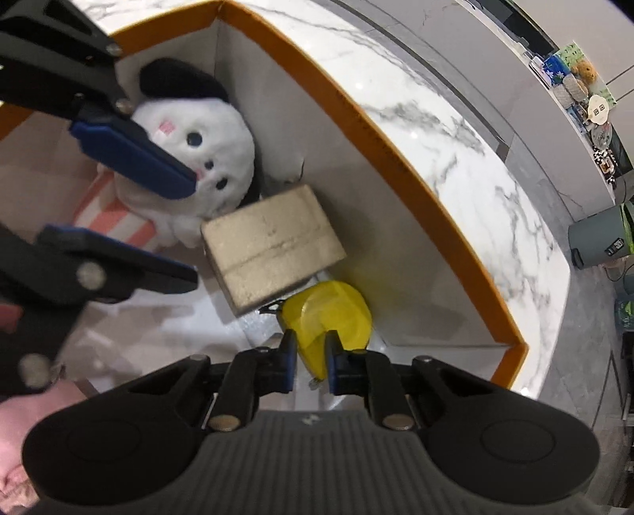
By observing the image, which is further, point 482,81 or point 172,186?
point 482,81

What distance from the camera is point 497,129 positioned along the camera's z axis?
3.451ft

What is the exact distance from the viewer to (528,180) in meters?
1.03

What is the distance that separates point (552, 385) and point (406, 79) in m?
1.22

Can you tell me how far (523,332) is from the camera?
269mm

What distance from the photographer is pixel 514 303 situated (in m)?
0.27

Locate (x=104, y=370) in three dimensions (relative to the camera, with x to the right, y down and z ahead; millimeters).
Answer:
(-138, 69, 153)

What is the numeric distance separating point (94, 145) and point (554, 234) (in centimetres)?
151.5

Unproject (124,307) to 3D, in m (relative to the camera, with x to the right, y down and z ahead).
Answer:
(-0.124, 0.027, 0.167)

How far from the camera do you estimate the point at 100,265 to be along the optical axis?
0.09 meters

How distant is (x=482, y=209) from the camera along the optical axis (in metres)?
0.28

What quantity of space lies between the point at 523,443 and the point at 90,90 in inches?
6.98

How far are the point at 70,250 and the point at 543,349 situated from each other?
0.44 meters

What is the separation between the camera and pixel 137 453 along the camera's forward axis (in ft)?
0.13

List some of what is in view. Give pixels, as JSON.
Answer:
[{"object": "pink cloth", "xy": [15, 455]}, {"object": "black ear", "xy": [180, 78]}, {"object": "yellow tape measure", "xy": [328, 312]}, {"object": "orange-rimmed box", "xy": [370, 191]}, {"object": "brown cardboard box", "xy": [269, 246]}]

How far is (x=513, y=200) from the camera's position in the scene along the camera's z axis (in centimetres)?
30.9

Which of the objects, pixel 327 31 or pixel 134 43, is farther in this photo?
pixel 327 31

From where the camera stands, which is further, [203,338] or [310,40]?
[310,40]
